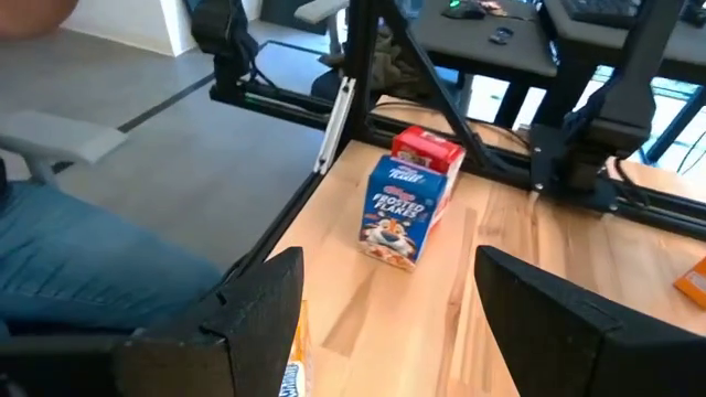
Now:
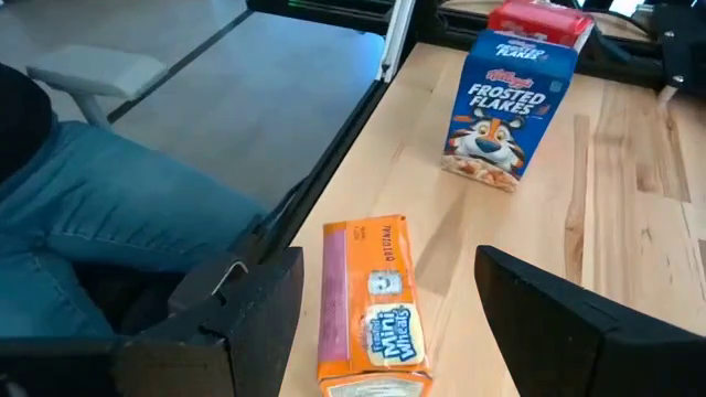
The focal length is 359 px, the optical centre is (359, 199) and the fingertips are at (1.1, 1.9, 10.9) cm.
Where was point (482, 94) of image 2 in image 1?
[382, 201]
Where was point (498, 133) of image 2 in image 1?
[396, 229]
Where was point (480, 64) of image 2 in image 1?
[379, 181]
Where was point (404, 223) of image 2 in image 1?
[307, 305]
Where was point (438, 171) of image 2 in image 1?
[355, 253]
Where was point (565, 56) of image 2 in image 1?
[436, 181]
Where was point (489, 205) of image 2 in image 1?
[391, 282]
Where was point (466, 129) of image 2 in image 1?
[373, 224]
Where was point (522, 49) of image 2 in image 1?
[407, 173]
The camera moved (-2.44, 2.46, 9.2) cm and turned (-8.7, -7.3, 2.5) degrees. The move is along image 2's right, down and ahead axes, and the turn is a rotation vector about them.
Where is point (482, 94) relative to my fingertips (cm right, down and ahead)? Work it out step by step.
In image 1: (382, 201)
Lens distortion: small
With the camera's turn undone = (382, 201) rotated by (8.7, 7.3, -2.5) degrees = (428, 144)
Parallax in x = 428 - 482 = -54 px
Pixels from centre = 428 - 359 = 69 px
Depth = (focal length * move right - pixels from centre * move ahead) / parallax = (359 * (-2.44) - 69 * 9.2) / (-54) = (-875.96 - 634.8) / (-54) = -1510.76 / (-54) = 28.0 cm
Right of the camera = (x - centre x) * depth / focal length = (482 - 359) * 28.0 / 359 = 9.6 cm
Down from the camera = (y - centre y) * depth / focal length = (94 - 199) * 28.0 / 359 = -8.2 cm
Offset = (right, down, depth) - fingertips = (9.6, -8.2, 28.0) - (1.1, 1.9, 10.9) = (8.5, -10.1, 17.1) cm
Between the fingers? no
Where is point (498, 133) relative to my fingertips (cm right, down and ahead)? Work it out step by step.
In image 1: (396, 229)
Lens distortion: small
With the camera's turn undone = (396, 229) rotated by (8.7, 7.3, -2.5) degrees = (443, 172)
Parallax in x = 443 - 498 = -55 px
Pixels from centre = 443 - 359 = 84 px
Depth = (focal length * move right - pixels from centre * move ahead) / parallax = (359 * (-2.44) - 84 * 9.2) / (-55) = (-875.96 - 772.8) / (-55) = -1648.76 / (-55) = 30.0 cm
Right of the camera = (x - centre x) * depth / focal length = (498 - 359) * 30.0 / 359 = 11.6 cm
Down from the camera = (y - centre y) * depth / focal length = (133 - 199) * 30.0 / 359 = -5.5 cm
Offset = (right, down, depth) - fingertips = (11.6, -5.5, 30.0) - (1.1, 1.9, 10.9) = (10.5, -7.4, 19.1) cm
Between the fingers? no
